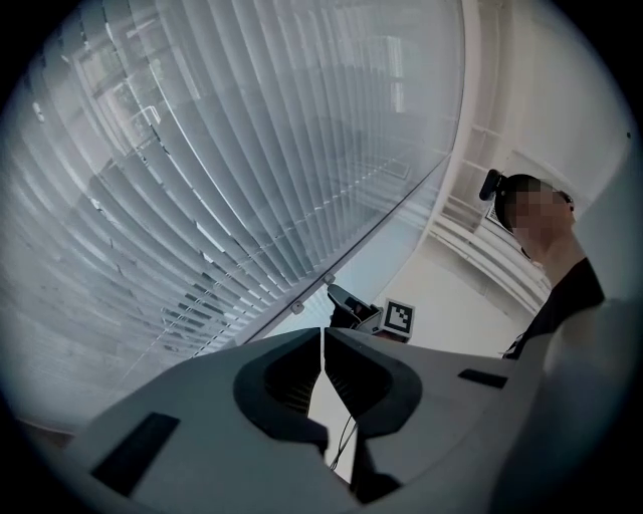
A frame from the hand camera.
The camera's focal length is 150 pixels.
the spot at pixel (285, 327) further than 64 centimetres from cam
(Y/N)
N.
How far back from the lens is the spot at pixel (367, 251) in centimeters?
45.3 centimetres.
camera to the spot at pixel (435, 257) longer than camera to the spot at pixel (326, 261)? (Y/N)
Y.
Give me the range from the camera to the spot at pixel (238, 249). Answer in centimeters.
17.4 centimetres.
Under 50 centimetres from the camera, the spot at pixel (375, 272)? (Y/N)
N.
The spot at pixel (367, 251) to the spot at pixel (326, 261), how far in centimeters?
18.4 centimetres.
